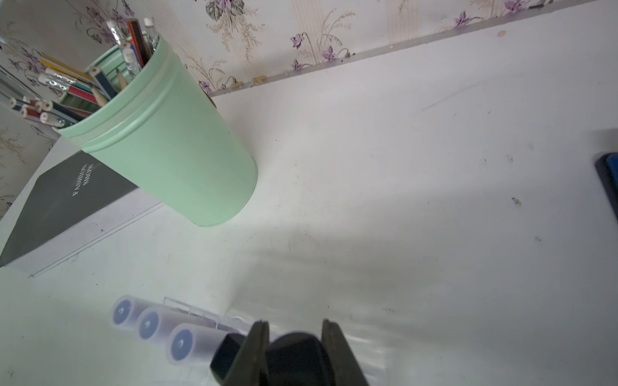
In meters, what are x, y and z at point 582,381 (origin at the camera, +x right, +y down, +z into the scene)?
(0.152, 0.099, 0.155)

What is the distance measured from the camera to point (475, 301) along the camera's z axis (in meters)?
0.19

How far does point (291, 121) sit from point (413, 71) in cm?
15.6

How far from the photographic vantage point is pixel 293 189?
280 mm

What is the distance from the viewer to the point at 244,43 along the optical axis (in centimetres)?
40.0

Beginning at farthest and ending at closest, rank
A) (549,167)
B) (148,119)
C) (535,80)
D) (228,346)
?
(535,80) → (549,167) → (148,119) → (228,346)

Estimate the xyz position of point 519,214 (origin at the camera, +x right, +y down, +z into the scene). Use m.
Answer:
(0.159, 0.015, 0.206)

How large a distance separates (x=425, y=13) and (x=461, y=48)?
81 millimetres

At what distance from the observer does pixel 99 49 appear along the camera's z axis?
0.43 meters

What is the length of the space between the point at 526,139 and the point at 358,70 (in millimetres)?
198

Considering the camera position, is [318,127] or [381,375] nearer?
[381,375]

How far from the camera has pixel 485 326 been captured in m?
0.18

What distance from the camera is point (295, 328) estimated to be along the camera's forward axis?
210 mm

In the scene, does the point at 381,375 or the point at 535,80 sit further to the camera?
the point at 535,80

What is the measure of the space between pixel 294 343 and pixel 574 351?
0.19 meters

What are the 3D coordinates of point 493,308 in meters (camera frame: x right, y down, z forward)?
(0.124, 0.073, 0.182)

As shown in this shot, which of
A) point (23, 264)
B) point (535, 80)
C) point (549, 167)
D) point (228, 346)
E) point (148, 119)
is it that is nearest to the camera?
point (228, 346)

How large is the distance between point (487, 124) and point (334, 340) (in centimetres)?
25.2

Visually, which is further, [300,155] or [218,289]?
[300,155]

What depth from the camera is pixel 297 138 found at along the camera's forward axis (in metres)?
0.32

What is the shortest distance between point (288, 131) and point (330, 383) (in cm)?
28.8

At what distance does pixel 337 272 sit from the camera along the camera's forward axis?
22.3 centimetres

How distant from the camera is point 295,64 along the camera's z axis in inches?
16.45
